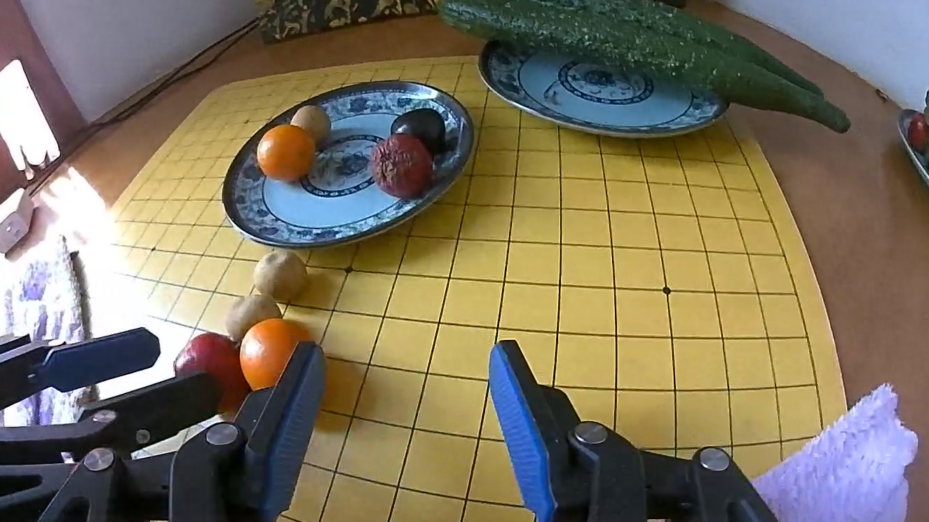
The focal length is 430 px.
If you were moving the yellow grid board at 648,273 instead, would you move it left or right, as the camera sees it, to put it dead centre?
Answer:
left
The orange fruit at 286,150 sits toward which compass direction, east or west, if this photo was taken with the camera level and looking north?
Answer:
west
